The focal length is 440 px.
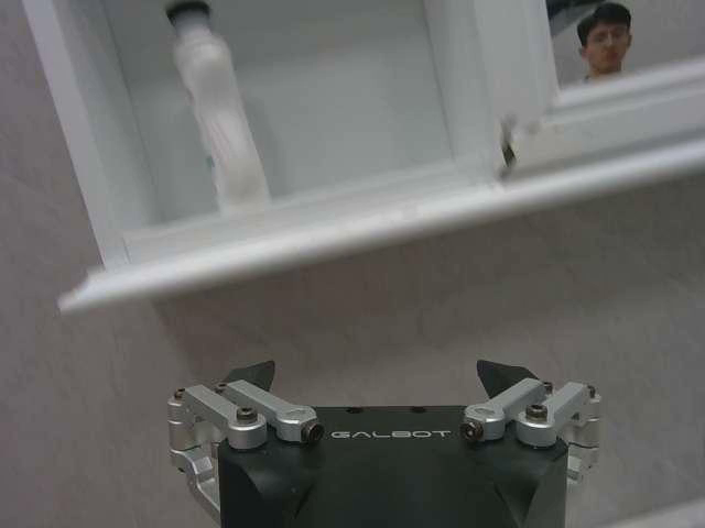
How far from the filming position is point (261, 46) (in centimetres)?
37.8

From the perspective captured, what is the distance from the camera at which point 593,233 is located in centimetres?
41.6

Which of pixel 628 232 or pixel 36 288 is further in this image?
pixel 628 232

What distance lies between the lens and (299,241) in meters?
0.302

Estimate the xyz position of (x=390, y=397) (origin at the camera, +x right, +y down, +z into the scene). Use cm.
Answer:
(3.5, 12.3, 41.8)

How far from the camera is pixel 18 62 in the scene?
360 mm

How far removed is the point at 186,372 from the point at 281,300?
11.0 centimetres

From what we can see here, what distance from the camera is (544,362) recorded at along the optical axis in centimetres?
42.6

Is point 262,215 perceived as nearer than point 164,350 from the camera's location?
Yes

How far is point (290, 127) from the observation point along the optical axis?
387 millimetres

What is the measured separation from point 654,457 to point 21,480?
0.626 metres

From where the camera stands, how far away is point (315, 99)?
387 millimetres

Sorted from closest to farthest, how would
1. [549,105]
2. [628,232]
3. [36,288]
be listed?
1. [549,105]
2. [36,288]
3. [628,232]

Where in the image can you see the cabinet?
(329, 220)

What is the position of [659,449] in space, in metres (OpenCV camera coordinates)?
(0.320, 0.188, 0.450)

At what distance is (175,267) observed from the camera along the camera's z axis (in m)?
0.297

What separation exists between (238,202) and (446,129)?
203 mm

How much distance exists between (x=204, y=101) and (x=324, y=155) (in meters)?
0.115

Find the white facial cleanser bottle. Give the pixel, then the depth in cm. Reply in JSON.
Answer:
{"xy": [220, 121], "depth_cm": 31.3}
